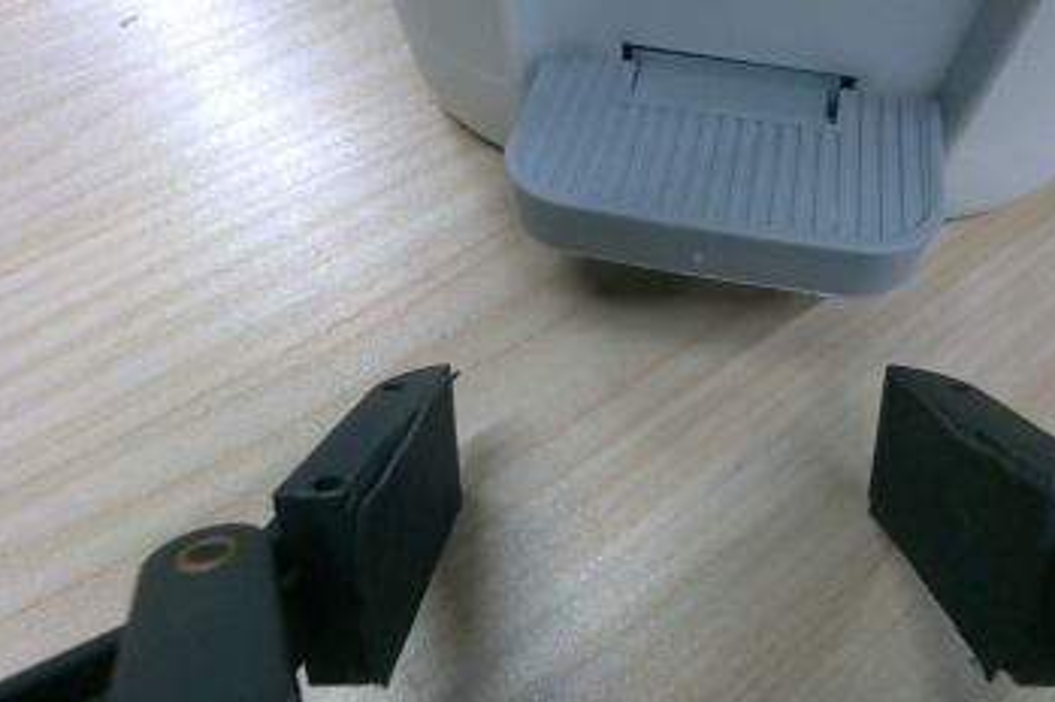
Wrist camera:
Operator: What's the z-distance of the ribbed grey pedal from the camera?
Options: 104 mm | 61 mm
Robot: 104 mm
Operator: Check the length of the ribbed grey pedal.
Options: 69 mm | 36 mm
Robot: 69 mm
